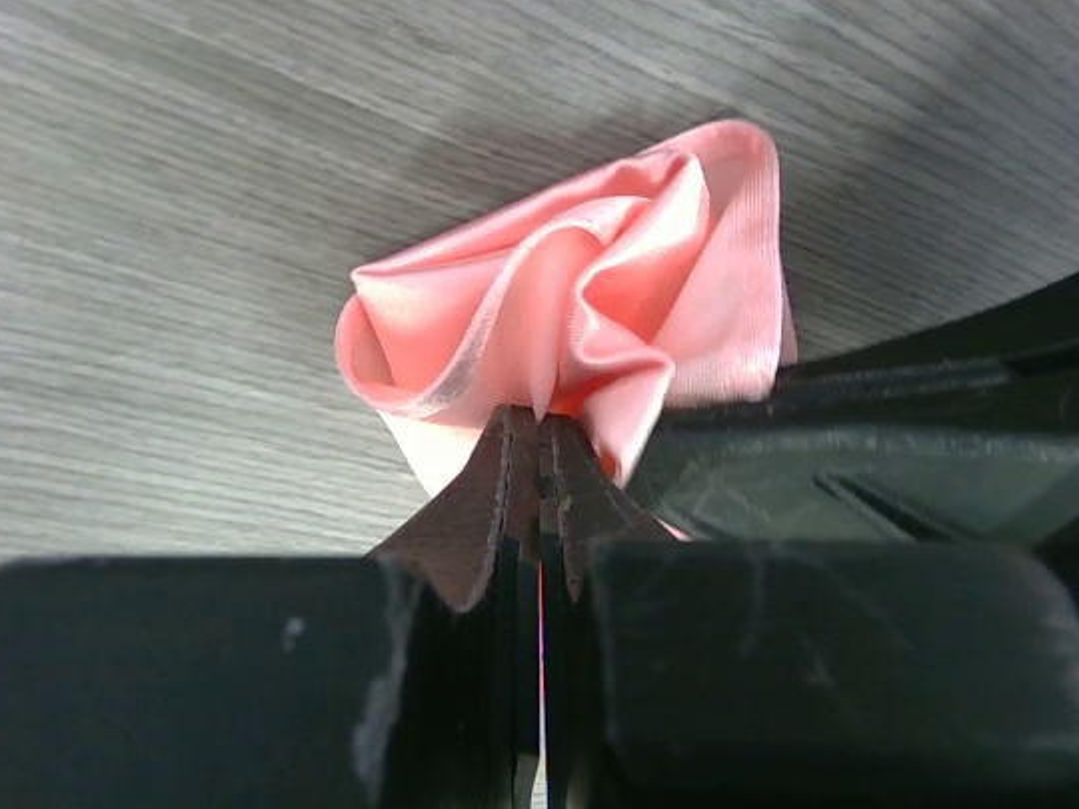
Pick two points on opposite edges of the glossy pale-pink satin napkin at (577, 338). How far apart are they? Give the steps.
Actual size: about 8.1 cm
Edge pixels: (386, 419), (778, 254)
Size in the image = sqrt((778 - 386)^2 + (419 - 254)^2) = 425 px
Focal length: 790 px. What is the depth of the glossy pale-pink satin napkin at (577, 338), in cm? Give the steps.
Distance from the camera = focal length * actual size / size in the image = 790 * 8.1 / 425 = 15.1 cm
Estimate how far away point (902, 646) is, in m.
0.032
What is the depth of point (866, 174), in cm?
16.8
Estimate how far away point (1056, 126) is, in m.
0.175
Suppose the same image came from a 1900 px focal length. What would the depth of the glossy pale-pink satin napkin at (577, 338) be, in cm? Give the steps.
Distance from the camera = focal length * actual size / size in the image = 1900 * 8.1 / 425 = 36.2 cm
